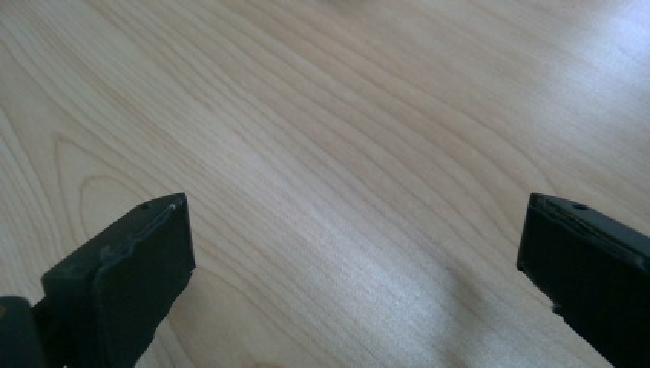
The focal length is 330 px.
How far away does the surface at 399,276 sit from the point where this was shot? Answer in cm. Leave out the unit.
11.6
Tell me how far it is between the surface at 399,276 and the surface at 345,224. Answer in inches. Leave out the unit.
1.0
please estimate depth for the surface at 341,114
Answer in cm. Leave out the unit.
15.2
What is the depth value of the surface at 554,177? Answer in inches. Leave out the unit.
5.4
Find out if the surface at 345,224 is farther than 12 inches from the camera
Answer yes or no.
No.
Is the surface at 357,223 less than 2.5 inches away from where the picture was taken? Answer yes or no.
No.
